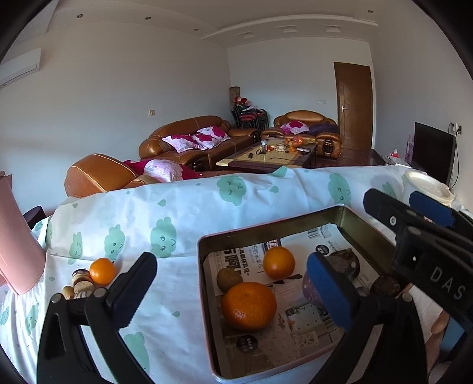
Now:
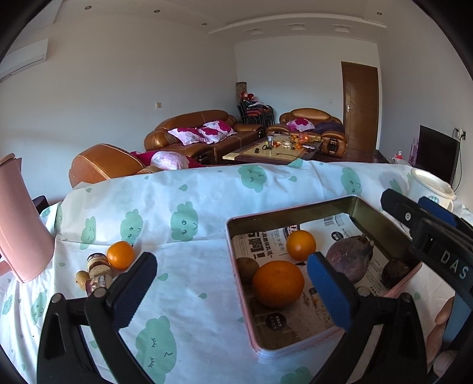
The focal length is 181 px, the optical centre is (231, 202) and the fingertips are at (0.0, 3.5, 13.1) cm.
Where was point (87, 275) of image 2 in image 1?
[72, 290]
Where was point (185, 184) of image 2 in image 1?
[164, 198]
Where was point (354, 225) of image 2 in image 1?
[342, 236]
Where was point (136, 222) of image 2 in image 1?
[119, 237]
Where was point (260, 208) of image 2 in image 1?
[239, 223]
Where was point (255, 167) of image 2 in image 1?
[235, 178]
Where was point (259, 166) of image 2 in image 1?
[239, 177]
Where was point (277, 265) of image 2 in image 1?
[247, 287]
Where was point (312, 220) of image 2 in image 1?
[295, 233]
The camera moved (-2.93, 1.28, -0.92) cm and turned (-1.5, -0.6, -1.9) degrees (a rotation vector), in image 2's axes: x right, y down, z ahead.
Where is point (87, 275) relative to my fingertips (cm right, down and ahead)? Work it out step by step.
In image 1: (72, 290)
Lens distortion: too large to triangulate
Depth by eye ≈ 16.3 cm
Right of the camera ≈ -18.4 cm
Down from the camera ≈ 9.4 cm
Offset = (right, down, depth) - fingertips = (-18.4, 9.4, 16.3) - (0.0, 3.5, 13.1) = (-18.4, 5.9, 3.2) cm
Would closing now pinch that exact spot? no
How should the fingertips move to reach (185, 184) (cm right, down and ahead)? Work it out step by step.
In image 1: (164, 198)
Lens distortion: too large to triangulate
Depth by eye ≈ 28.0 cm
Right of the camera = (x - centre x) × depth / focal length = (185 - 231) × 28.0 / 181 = -7.1 cm
Down from the camera = (y - centre y) × depth / focal length = (184 - 202) × 28.0 / 181 = -2.8 cm
Offset = (right, down, depth) - fingertips = (-7.1, -2.8, 28.0) - (0.0, 3.5, 13.1) = (-7.1, -6.3, 14.9) cm
Would closing now pinch that exact spot? no
